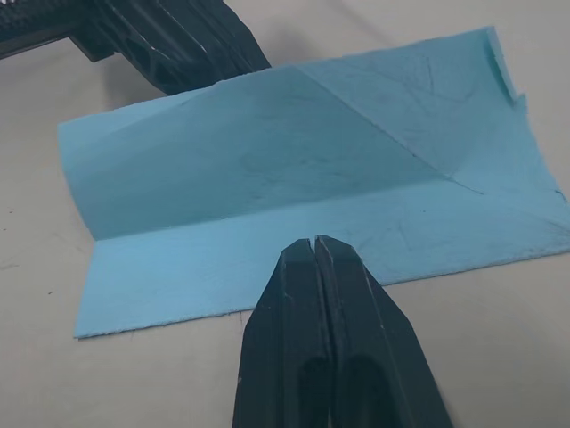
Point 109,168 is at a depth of 0.11 m.
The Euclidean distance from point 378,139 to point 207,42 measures 0.06 m.
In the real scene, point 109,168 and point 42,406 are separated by 0.07 m, point to point.
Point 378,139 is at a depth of 0.11 m.
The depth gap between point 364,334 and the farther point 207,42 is 0.05 m.
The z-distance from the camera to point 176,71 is 0.11 m.
